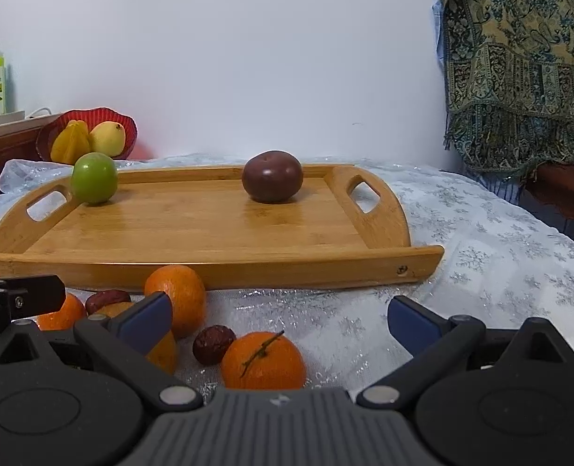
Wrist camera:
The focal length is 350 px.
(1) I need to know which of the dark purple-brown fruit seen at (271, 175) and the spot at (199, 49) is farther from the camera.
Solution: the spot at (199, 49)
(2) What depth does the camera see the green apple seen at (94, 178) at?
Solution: 13.1 in
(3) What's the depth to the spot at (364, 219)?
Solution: 11.7 in
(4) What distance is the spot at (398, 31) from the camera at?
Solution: 26.1 in
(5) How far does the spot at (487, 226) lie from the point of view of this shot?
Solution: 13.2 in
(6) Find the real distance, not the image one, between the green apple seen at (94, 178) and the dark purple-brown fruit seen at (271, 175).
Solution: 7.6 in
